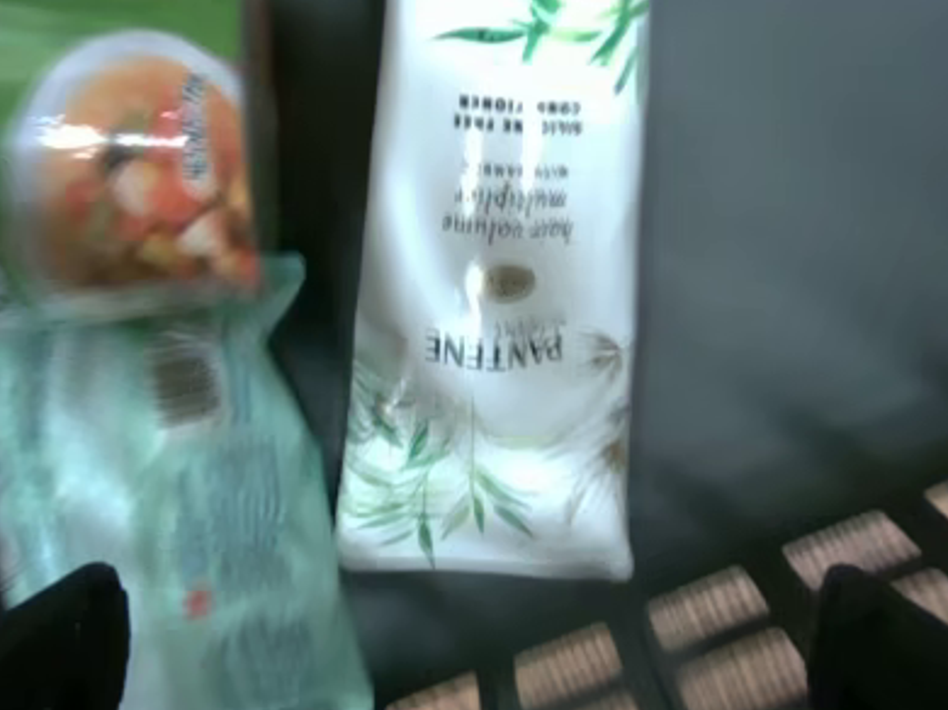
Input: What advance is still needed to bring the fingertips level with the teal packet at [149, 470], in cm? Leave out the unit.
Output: 7.0
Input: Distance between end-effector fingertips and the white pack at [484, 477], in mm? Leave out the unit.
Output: 93
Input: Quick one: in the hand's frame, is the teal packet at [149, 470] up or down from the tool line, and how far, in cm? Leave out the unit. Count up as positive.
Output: -3.1
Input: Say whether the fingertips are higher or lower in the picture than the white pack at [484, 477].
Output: lower
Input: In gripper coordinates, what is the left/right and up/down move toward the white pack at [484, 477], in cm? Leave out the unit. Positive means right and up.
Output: [0.7, -4.2]
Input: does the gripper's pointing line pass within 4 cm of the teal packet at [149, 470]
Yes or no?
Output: no
